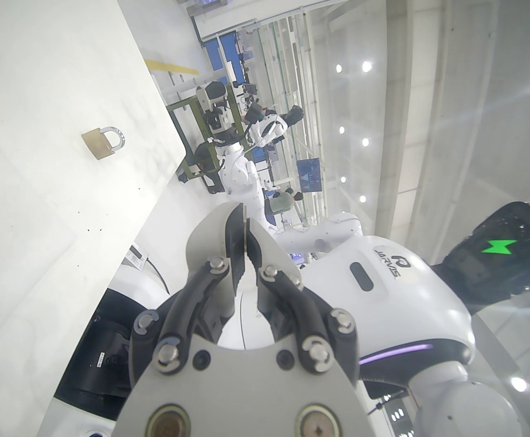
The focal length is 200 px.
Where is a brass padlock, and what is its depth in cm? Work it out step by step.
Position in the image: (96, 141)
Opposite edges: (99, 128), (110, 154)
Size in pixels = sqrt((110 - 99)**2 + (154 - 128)**2) = 28 px
Physical size ~ 4.3 cm
Distance = focal length * physical size / size in pixels = 200 * 4.3 / 28 = 30.7 cm
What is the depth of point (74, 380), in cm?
47.4
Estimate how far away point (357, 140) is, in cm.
449.6
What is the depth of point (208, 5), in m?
3.94
